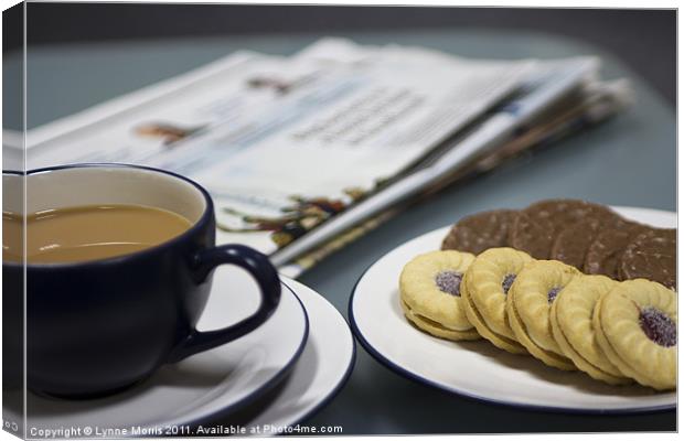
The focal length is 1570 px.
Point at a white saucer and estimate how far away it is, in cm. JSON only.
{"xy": [481, 355], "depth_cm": 81.0}
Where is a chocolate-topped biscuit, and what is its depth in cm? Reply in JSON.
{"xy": [552, 223], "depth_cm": 87.8}
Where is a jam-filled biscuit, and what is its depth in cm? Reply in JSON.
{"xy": [640, 331], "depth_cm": 76.6}
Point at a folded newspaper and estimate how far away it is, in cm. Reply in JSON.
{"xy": [331, 136], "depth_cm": 98.0}
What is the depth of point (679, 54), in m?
0.824
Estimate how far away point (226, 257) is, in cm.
73.7
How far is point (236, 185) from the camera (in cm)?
91.8
